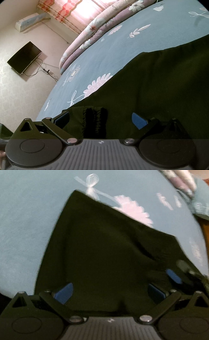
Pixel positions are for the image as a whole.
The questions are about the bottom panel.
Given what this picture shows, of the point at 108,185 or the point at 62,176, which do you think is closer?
the point at 62,176

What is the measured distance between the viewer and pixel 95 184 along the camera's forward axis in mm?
270

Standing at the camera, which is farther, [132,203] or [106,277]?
[132,203]

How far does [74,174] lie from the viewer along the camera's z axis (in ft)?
0.794

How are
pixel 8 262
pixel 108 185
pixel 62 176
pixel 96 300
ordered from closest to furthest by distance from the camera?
pixel 8 262, pixel 96 300, pixel 62 176, pixel 108 185

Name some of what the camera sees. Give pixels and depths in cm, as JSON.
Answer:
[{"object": "dark garment", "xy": [105, 246], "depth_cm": 22.0}]

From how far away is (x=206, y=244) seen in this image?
79.9 cm

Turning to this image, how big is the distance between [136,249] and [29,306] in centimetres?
22.9

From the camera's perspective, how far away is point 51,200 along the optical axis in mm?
195

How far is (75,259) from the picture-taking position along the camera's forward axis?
0.185 m

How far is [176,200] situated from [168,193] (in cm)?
9.4

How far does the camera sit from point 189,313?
55 mm

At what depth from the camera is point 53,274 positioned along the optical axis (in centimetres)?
16.2

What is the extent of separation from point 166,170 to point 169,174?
4.5cm

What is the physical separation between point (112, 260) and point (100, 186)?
19.8 cm

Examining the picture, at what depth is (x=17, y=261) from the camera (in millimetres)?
141

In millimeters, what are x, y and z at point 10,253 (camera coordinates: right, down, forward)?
(-141, -2, 137)

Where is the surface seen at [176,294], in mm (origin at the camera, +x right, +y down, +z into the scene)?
(62, 34, 86)
